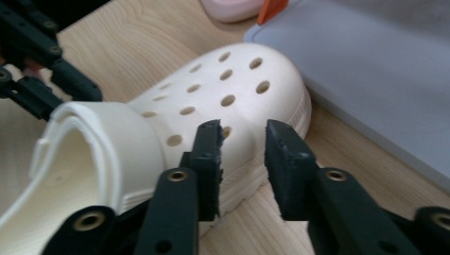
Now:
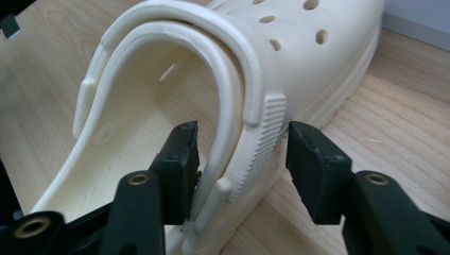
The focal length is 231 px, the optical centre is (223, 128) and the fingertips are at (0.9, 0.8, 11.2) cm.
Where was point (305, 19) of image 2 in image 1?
[218, 115]
